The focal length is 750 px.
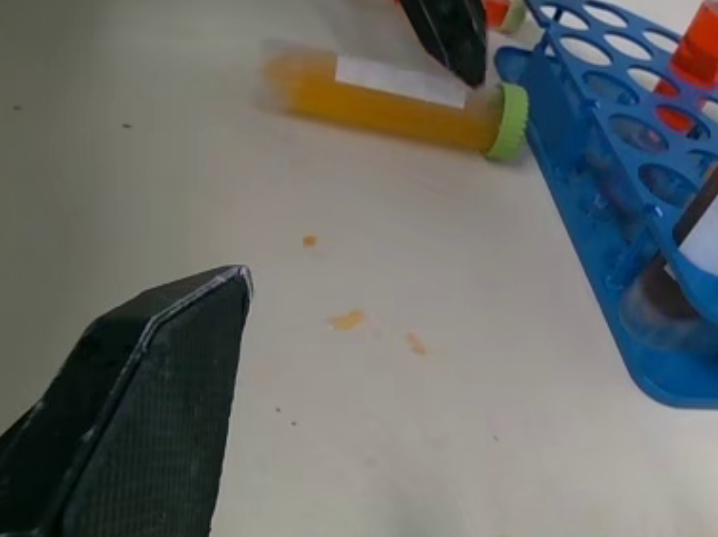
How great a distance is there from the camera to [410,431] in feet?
0.716

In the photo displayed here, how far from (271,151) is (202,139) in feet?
0.085

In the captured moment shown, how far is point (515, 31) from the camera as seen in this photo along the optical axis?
17.51 inches

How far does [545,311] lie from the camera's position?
272 millimetres

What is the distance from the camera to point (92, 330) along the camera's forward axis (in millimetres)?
75

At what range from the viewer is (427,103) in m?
0.313

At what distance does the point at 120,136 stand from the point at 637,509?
218 mm

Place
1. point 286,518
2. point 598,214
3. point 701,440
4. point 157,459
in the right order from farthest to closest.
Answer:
point 598,214
point 701,440
point 286,518
point 157,459

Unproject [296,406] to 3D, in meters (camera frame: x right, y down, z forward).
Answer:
(-0.017, 0.039, 0.216)

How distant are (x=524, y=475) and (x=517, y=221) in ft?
0.404

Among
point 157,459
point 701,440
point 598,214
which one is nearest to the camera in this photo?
point 157,459

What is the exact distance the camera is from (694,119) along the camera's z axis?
1.054 ft

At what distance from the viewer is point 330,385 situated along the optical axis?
22.3cm

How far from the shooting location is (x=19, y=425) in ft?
0.217

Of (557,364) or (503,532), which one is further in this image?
(557,364)

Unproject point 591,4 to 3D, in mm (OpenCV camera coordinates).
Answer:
(127, -144, 395)

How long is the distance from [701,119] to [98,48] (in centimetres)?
26.1

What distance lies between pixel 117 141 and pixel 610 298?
19.1 centimetres

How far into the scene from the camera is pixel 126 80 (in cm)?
31.0

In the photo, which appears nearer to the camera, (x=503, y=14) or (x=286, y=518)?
(x=286, y=518)

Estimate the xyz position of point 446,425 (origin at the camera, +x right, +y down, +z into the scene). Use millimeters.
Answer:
(26, 47, 223)

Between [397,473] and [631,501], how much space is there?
72mm

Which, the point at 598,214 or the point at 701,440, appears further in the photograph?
the point at 598,214
